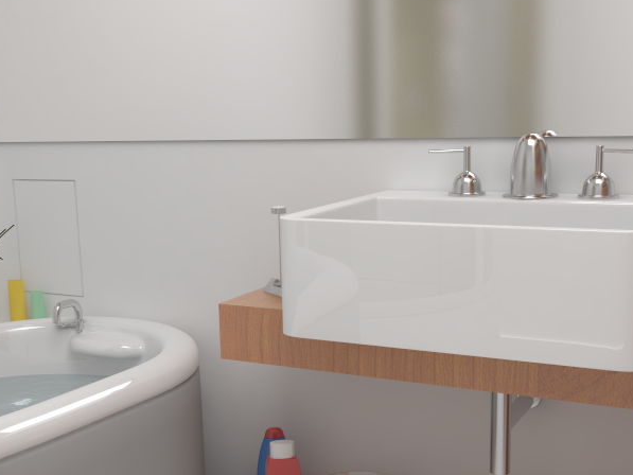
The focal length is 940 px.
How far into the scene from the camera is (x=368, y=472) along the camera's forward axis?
7.31 ft

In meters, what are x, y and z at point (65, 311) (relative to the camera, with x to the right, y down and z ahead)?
(-0.73, 0.21, 2.70)

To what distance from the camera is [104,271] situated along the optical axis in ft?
8.56

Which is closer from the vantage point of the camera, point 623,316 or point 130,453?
point 623,316

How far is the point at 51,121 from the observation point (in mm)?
2607

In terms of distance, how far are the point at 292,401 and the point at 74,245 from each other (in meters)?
0.78

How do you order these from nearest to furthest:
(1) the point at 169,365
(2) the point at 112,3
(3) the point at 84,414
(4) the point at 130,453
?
(3) the point at 84,414 < (4) the point at 130,453 < (1) the point at 169,365 < (2) the point at 112,3

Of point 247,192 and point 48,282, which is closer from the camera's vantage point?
point 247,192

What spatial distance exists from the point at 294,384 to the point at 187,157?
25.4 inches

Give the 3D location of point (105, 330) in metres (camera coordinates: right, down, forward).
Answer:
(-0.57, 0.25, 2.49)

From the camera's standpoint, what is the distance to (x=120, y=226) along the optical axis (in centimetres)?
256

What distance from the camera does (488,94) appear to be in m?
2.05

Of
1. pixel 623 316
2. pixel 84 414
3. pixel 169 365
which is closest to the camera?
pixel 623 316

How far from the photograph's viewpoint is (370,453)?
231 cm

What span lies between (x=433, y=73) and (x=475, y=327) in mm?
737

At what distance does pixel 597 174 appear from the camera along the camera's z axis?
1897 millimetres

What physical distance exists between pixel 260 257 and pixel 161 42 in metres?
0.60

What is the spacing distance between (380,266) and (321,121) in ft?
2.29

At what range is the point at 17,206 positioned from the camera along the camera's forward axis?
2.72m

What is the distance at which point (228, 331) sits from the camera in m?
2.01

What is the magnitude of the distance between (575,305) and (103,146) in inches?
58.7

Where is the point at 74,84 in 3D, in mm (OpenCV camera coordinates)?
(-657, -415, 2552)

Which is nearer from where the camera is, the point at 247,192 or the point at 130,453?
the point at 130,453
